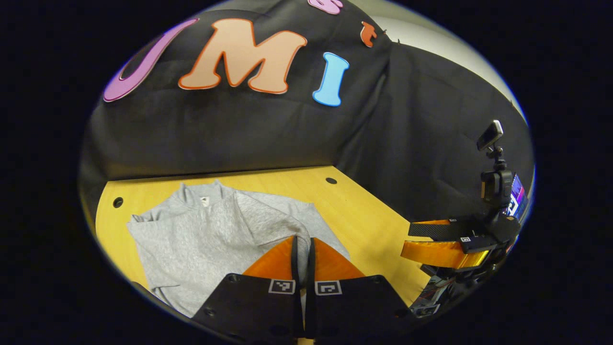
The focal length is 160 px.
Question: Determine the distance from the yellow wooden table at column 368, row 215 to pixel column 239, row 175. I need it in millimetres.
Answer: The vector from the yellow wooden table at column 368, row 215 to pixel column 239, row 175 has a length of 486 mm.

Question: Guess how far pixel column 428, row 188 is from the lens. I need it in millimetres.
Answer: Pixel column 428, row 188 lies at roughly 556 mm from the camera.

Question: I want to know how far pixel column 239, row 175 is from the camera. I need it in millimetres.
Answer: In camera coordinates, pixel column 239, row 175 has a depth of 521 mm.

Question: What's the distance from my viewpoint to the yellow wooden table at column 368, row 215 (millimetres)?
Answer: Judging by eye, the yellow wooden table at column 368, row 215 is 476 mm from the camera.

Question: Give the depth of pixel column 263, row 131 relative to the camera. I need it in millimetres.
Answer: Judging by eye, pixel column 263, row 131 is 480 mm from the camera.

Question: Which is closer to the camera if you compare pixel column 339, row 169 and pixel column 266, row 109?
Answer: Depth-wise, of pixel column 339, row 169 and pixel column 266, row 109, the nearer is pixel column 266, row 109.

